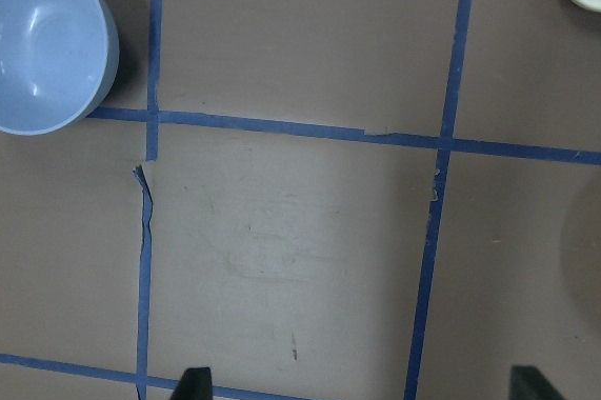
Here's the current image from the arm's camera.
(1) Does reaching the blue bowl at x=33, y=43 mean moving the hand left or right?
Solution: I'm going with left.
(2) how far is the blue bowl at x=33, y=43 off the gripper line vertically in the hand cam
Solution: That's 0.161 m up, gripper frame.
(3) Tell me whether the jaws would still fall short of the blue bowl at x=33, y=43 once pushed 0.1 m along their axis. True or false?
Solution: true
